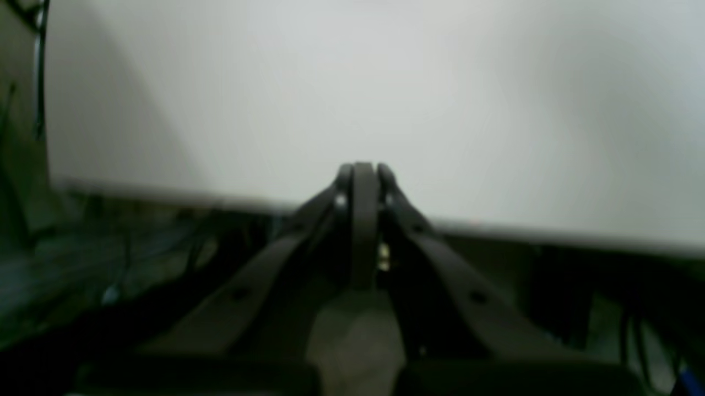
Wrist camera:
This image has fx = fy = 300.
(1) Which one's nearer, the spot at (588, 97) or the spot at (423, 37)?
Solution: spot at (588, 97)
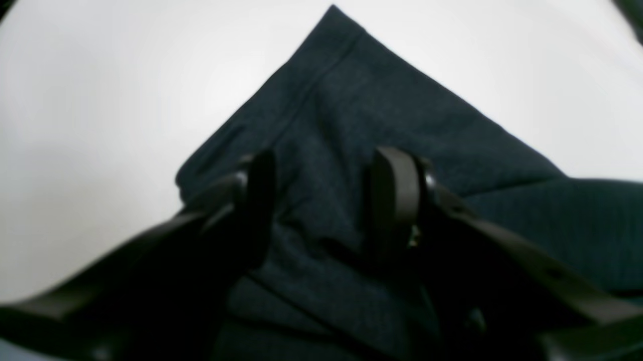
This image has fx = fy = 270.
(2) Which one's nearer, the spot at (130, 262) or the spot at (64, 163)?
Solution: spot at (130, 262)
